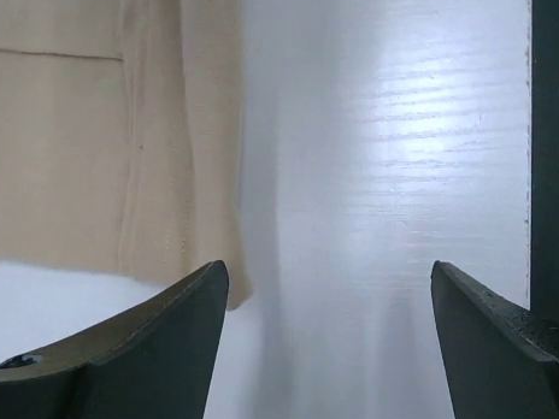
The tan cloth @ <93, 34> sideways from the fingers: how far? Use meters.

0.112 m to the left

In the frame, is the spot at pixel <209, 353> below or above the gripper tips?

below

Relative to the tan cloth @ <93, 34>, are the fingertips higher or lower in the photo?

lower

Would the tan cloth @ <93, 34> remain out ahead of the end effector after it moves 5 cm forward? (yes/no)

yes

